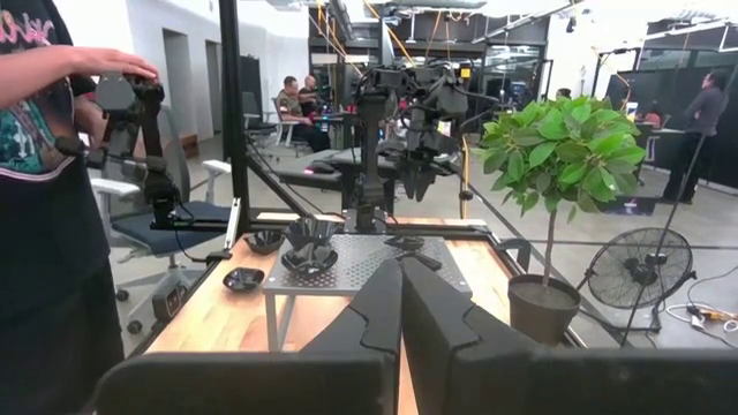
[request] In this picture, how far from the camera is pixel (446, 263)? Answer in m.
[reply] 0.65
[request] Estimate the distance between the camera and pixel (352, 182). Answer in m.
[reply] 1.43
[request] Give the depth of pixel (684, 115) relative to the camera. Answer in m.
[reply] 4.14
[request] Please compare pixel (389, 319) and pixel (488, 228) and say which is nearer to the camera.
[reply] pixel (389, 319)
[request] how far away is pixel (579, 240) from the camera in this shot
Answer in m.
[reply] 3.22
